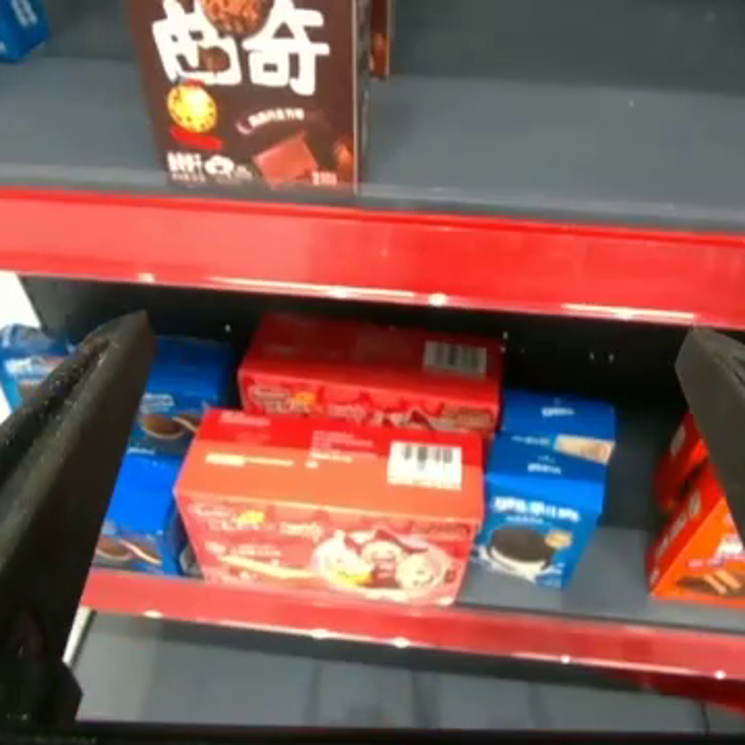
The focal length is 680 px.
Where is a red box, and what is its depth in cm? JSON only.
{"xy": [332, 508], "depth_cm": 50.3}
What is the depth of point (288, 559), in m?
0.559
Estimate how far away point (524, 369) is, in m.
0.753
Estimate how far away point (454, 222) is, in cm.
28.9
